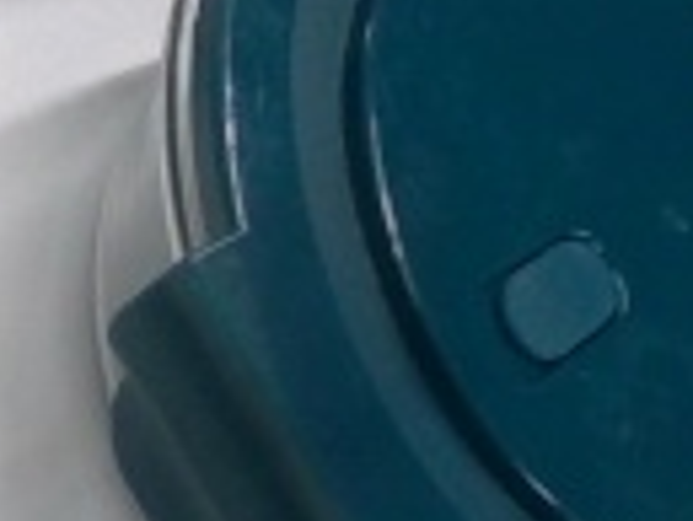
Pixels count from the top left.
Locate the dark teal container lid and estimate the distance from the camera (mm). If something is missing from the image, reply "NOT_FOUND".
(588, 271), 150 mm
